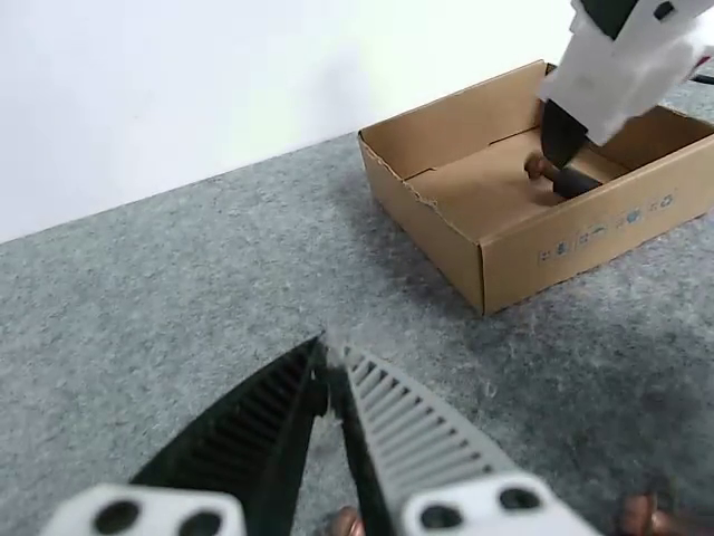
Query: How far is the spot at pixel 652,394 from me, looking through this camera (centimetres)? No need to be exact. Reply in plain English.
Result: The depth is 21 cm.
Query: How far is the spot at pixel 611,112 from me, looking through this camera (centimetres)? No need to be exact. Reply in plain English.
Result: The depth is 22 cm.
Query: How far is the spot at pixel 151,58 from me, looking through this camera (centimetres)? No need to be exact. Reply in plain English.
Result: The depth is 38 cm.
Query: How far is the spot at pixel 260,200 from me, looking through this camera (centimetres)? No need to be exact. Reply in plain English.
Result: The depth is 40 cm.
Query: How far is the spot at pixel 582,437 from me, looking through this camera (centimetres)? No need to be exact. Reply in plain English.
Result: The depth is 20 cm.
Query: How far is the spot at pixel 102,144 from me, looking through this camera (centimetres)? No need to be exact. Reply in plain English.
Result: The depth is 41 cm.
